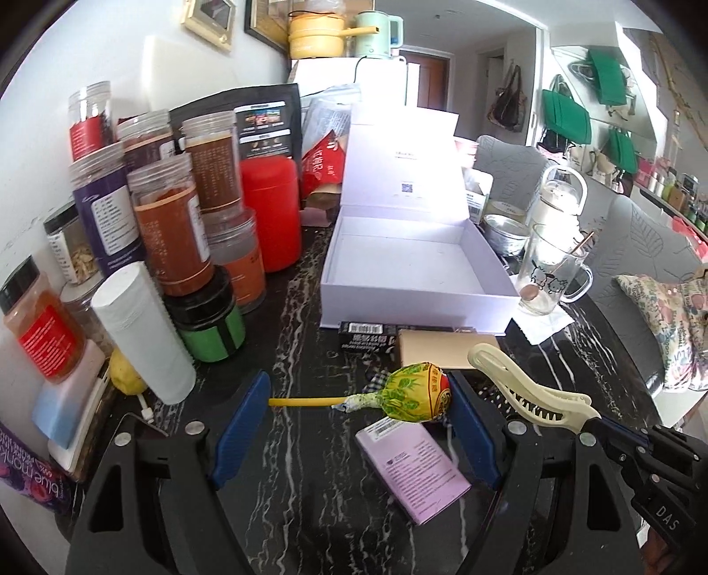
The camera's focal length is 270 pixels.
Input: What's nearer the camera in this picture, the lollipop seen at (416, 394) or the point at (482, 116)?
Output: lollipop seen at (416, 394)
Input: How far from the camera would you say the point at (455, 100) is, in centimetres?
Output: 272.0
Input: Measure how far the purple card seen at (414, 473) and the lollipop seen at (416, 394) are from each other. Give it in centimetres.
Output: 12.0
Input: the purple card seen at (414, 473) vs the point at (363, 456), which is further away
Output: point at (363, 456)
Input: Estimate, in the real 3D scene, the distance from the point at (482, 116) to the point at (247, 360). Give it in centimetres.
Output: 328.5
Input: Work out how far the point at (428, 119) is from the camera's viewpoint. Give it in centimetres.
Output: 46.2
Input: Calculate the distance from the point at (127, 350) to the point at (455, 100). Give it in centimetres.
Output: 403.1
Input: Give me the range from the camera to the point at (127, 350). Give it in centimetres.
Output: 15.6
